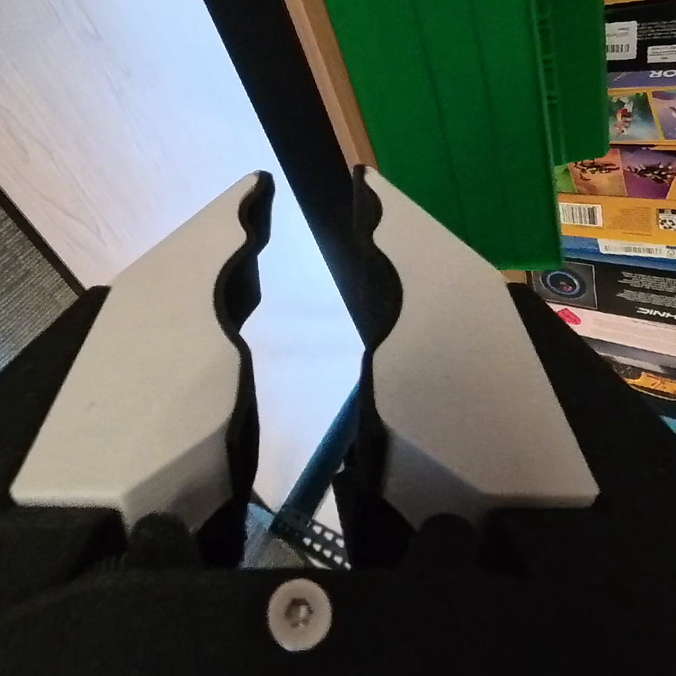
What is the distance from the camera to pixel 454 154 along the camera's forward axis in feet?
0.886

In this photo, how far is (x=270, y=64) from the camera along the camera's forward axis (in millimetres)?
272

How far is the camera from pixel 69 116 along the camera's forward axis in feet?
2.296

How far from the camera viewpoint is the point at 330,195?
334mm

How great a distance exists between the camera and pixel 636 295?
516 millimetres

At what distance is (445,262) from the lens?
0.327 ft

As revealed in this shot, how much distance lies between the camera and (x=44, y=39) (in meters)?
0.643

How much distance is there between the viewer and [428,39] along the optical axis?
8.91 inches

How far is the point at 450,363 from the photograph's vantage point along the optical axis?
0.273 ft

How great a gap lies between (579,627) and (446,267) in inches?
2.23

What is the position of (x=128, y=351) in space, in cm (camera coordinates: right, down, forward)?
(-3.1, 0.1, 8.3)

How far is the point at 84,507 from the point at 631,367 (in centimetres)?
63.6

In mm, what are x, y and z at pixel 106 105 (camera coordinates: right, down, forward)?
(-333, -335, 736)

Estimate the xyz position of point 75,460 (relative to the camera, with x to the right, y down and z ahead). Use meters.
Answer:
(-0.032, 0.014, 0.071)
